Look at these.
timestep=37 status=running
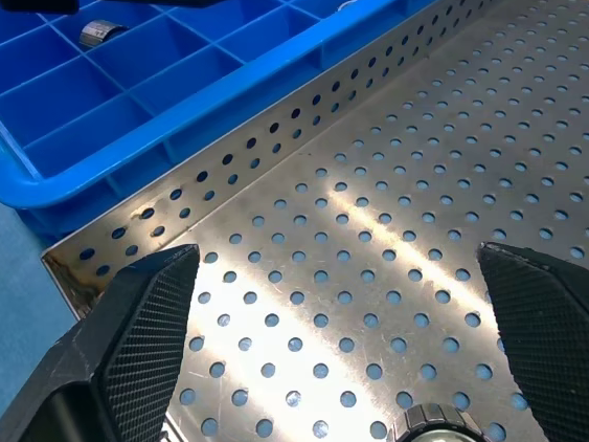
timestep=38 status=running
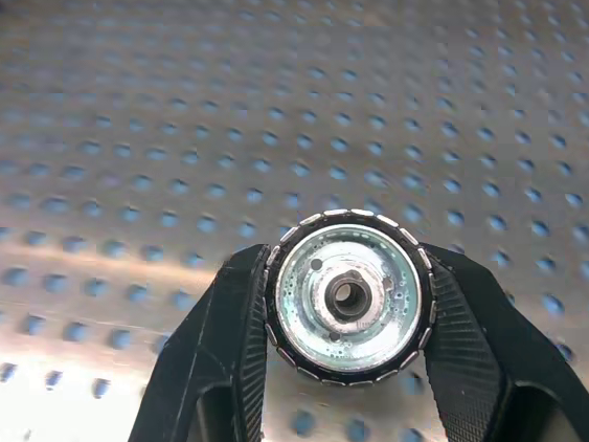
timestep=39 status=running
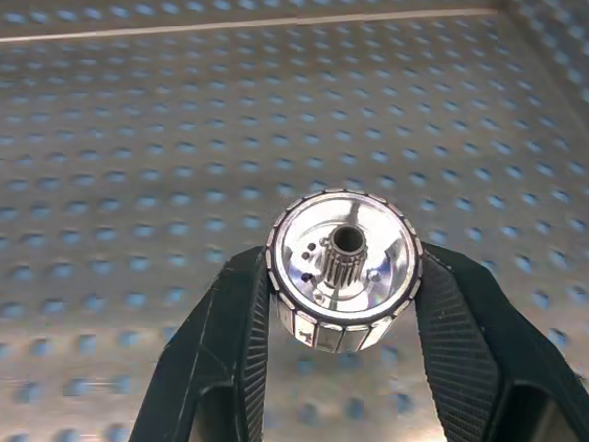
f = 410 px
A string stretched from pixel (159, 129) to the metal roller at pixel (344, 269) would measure 5.9 in.
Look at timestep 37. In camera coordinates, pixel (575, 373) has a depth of 2.7 in.
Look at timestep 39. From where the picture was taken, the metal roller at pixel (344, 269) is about 3.5 in away.
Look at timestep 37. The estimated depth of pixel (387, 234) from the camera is 8.5 in.
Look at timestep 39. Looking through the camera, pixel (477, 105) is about 8.5 in away.
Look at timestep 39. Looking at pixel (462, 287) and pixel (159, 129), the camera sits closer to pixel (462, 287).
